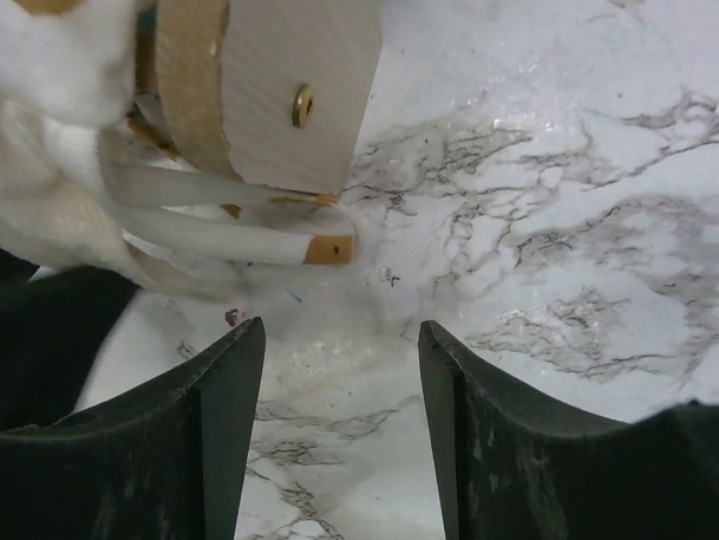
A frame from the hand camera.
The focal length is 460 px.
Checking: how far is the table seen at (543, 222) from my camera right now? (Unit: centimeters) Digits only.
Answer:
21
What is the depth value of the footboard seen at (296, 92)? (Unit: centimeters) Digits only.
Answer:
12
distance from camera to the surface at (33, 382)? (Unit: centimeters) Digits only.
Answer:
12
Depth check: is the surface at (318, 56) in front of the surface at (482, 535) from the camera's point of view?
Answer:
No.
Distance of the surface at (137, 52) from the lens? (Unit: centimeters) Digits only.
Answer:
10
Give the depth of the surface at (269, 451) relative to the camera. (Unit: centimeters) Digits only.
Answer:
25
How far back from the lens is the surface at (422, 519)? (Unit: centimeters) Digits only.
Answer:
24
